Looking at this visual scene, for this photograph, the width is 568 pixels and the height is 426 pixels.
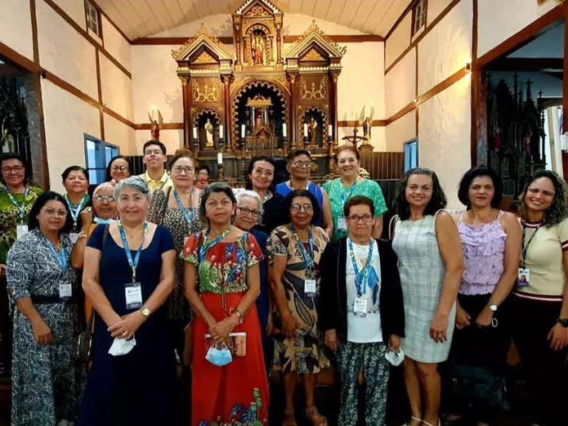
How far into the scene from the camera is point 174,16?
759 centimetres

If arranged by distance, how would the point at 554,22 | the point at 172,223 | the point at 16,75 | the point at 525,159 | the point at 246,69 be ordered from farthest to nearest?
the point at 246,69 → the point at 525,159 → the point at 16,75 → the point at 554,22 → the point at 172,223

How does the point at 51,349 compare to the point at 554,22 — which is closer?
the point at 51,349

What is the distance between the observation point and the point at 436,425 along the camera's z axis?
6.45 feet

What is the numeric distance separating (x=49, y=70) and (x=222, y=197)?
415 cm

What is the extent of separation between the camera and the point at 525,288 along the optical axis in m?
2.08

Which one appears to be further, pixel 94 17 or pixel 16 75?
pixel 94 17

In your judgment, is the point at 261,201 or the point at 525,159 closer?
the point at 261,201

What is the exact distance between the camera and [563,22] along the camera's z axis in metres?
3.12

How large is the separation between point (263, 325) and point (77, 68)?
521 centimetres

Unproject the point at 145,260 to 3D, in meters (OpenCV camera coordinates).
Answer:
(-0.67, 0.23, 1.78)

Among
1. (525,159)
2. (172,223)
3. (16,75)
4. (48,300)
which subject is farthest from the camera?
(525,159)

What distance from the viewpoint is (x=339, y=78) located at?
8427 millimetres

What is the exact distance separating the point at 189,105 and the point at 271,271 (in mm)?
5937

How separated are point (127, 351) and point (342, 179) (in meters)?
1.85

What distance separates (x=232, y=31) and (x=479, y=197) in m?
7.46

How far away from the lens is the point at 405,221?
80.9 inches

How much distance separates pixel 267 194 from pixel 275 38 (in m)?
5.73

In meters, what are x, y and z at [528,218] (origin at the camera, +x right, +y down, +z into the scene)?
(1.37, 0.03, 2.11)

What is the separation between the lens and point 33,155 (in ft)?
14.3

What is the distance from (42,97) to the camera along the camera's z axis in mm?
4381

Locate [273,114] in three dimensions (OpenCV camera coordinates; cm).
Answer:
(-22, -203, 771)

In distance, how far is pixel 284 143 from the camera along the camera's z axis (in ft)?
23.8
